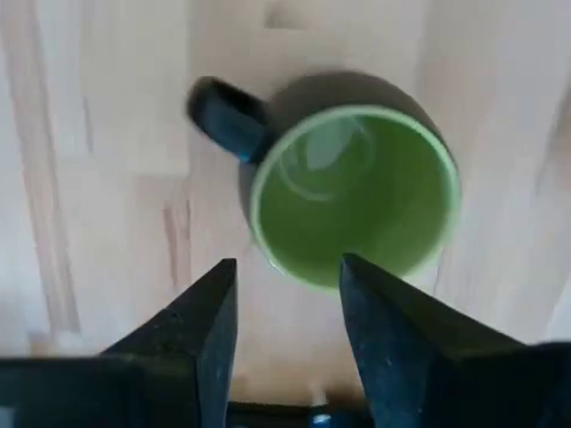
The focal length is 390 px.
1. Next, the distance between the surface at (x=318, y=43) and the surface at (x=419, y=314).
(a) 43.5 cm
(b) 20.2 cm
b
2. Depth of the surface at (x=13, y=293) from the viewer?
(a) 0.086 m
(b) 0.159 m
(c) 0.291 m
c
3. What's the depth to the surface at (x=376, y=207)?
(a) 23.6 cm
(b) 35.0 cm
a
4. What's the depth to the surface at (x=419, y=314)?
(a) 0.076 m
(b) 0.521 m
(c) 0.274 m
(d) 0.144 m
a
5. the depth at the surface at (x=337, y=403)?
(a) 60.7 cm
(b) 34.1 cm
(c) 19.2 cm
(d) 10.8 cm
b
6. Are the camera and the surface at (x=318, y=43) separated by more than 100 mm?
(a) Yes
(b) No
a
